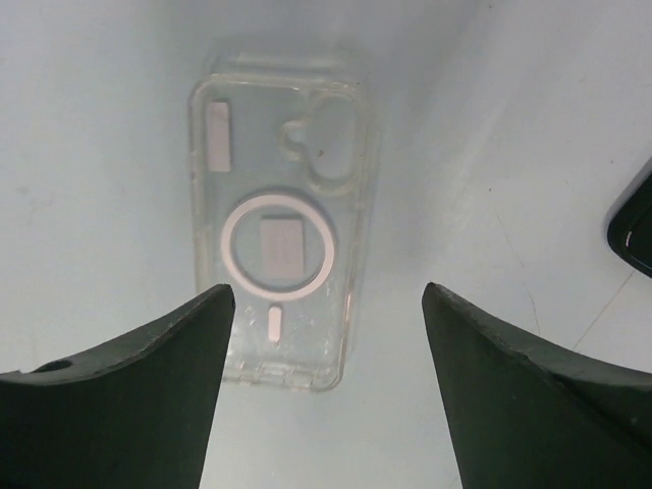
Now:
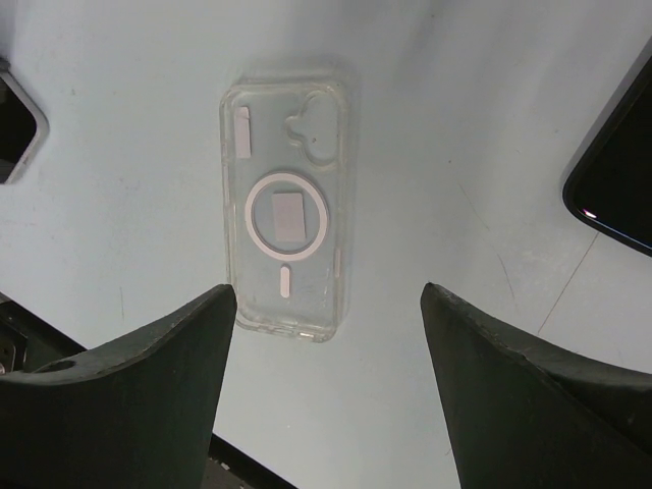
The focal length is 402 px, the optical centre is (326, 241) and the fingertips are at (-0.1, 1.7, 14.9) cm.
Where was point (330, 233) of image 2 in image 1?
[338, 269]
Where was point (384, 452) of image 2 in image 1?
out of view
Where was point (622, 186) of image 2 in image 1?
out of view
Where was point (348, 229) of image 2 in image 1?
[360, 265]
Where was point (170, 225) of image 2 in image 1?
[105, 255]
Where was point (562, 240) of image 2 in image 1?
[599, 280]
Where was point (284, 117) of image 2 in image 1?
[281, 122]
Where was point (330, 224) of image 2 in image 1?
[338, 258]
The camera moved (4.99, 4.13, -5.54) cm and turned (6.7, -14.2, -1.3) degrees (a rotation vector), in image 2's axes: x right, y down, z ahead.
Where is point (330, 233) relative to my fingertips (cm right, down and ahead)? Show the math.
In image 1: (338, 269)
Lens distortion: small
Without the rotation = (338, 269) rotated by (-6.7, 14.2, 1.3) degrees = (440, 321)
Disparity in x = 440 − 330 = 110 px
Pixels from centre = 440 − 326 = 114 px
Depth = (focal length × move right − pixels from centre × move ahead) ÷ disparity = (402 × 4.99 − 114 × (-5.54)) ÷ 110 = (2005.98 − (-631.56)) ÷ 110 = 2637.54 ÷ 110 = 24.0 cm
Right of the camera = (x − centre x) × depth ÷ focal length = (330 − 326) × 24.0 ÷ 402 = 0.2 cm
Down from the camera = (y − centre y) × depth ÷ focal length = (233 − 241) × 24.0 ÷ 402 = -0.5 cm
Offset = (right, down, depth) − fingertips = (0.2, -0.5, 24.0) − (-0.1, 1.7, 14.9) = (0.3, -2.2, 9.1) cm
Is that point where the fingertips would close? no
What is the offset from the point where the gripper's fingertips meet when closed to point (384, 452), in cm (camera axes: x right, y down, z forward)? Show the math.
In image 1: out of view, so can't triangulate
Estimated depth ≈ 26.3 cm
Right of the camera ≈ 3.9 cm
Down from the camera ≈ 14.1 cm
Offset = (right, down, depth) − fingertips = (3.9, 14.1, 26.3) − (-0.1, 1.7, 14.9) = (4.0, 12.4, 11.4) cm
Is that point where the fingertips would close? no
